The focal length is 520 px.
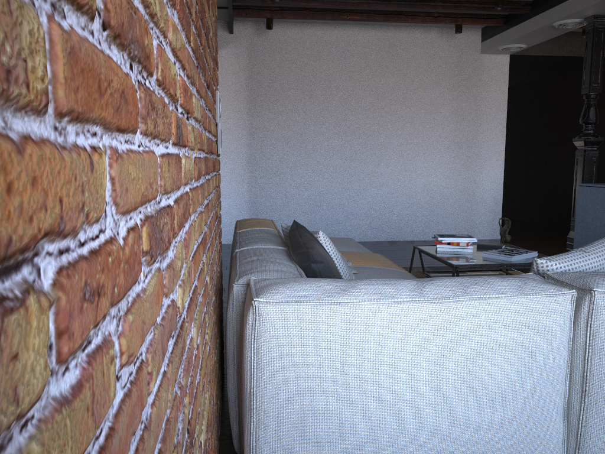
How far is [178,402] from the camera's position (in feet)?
2.44

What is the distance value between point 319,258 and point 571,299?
889 mm

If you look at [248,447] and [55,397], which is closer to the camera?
[55,397]

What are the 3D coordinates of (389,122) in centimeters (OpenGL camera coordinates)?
(112, 138, -672)

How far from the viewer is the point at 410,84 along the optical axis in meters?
6.69

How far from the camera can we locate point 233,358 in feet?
6.03

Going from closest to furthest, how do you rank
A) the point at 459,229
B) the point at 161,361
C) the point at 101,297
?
1. the point at 101,297
2. the point at 161,361
3. the point at 459,229

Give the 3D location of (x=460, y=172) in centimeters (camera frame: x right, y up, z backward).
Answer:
(209, 76, -692)

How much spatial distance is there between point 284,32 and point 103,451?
21.7 feet

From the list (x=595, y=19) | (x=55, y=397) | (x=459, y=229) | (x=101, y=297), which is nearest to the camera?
(x=55, y=397)

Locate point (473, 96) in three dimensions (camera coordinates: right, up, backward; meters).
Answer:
(2.22, 1.74, -6.81)

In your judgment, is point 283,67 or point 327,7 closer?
point 327,7

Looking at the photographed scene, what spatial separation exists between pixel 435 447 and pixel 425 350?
11.9 inches

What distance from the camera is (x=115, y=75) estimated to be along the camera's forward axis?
39cm

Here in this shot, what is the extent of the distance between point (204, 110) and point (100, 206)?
110 cm

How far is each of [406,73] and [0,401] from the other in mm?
6943

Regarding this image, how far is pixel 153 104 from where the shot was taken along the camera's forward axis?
560mm

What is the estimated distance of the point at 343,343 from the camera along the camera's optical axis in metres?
1.53

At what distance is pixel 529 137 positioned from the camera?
9.12 meters

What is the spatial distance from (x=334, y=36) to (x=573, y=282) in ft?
17.8

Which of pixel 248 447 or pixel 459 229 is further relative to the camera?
pixel 459 229

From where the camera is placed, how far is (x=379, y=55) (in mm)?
6598

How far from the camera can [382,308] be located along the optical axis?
1.56 m
